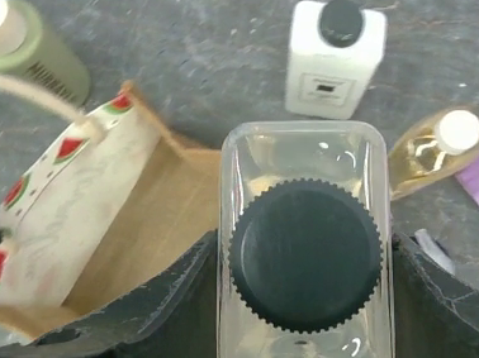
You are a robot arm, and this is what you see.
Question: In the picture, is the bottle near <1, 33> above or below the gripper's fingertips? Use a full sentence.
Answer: The bottle near <1, 33> appears above the gripper's fingertips in the picture.

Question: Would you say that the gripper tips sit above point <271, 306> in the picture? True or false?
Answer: True.

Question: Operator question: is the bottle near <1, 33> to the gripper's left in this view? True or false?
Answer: true

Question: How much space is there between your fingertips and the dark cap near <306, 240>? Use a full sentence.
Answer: The straight-line distance between the gripper tips and the dark cap near <306, 240> is 3.0 centimetres.

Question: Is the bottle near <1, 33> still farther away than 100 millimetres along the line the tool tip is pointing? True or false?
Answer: true

